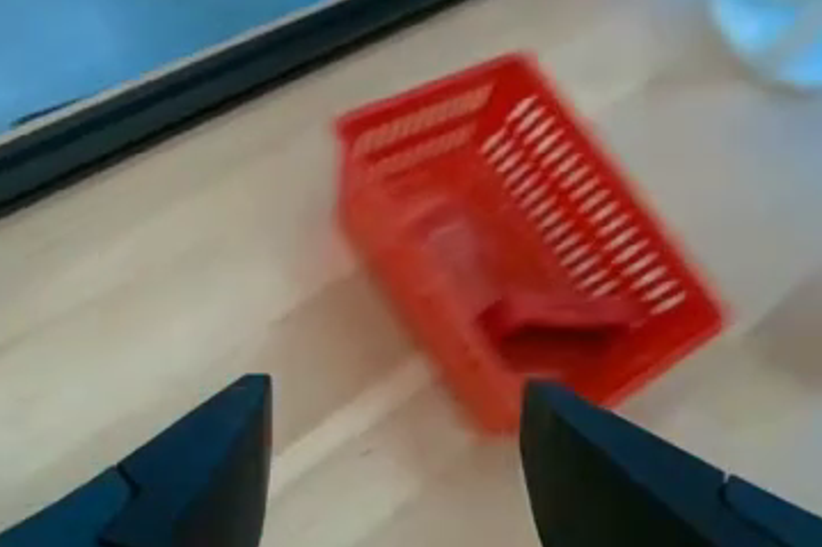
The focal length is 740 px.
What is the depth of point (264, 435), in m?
0.096
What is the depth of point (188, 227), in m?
0.326
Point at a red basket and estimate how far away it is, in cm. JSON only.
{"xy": [530, 273], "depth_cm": 35.8}
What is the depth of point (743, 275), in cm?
39.5
